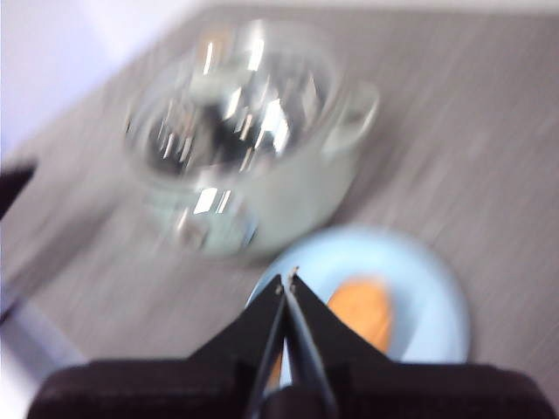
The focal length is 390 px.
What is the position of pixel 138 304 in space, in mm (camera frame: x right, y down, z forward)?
(-169, 110, 451)

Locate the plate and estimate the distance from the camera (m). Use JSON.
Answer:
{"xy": [419, 271], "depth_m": 0.383}

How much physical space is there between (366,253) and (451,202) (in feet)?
0.388

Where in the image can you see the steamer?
[253,131]

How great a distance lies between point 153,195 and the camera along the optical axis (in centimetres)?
39.4

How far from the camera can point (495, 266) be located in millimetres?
382

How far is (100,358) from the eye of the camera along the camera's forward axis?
16.43 inches

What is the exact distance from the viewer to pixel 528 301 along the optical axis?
354 mm

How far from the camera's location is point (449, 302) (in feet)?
1.158

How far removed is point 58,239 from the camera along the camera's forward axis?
55.6cm

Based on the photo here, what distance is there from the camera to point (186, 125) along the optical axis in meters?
0.484

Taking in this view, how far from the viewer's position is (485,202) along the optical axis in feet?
1.425

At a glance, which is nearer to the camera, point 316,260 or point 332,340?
point 332,340

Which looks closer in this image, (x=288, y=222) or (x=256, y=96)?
(x=288, y=222)

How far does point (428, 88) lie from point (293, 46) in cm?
24.0

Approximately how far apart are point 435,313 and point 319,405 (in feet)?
1.048

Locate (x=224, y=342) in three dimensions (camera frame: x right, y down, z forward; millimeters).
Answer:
(-14, 29, 86)

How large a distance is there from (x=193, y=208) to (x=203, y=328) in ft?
0.434

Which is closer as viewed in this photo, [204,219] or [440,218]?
[204,219]
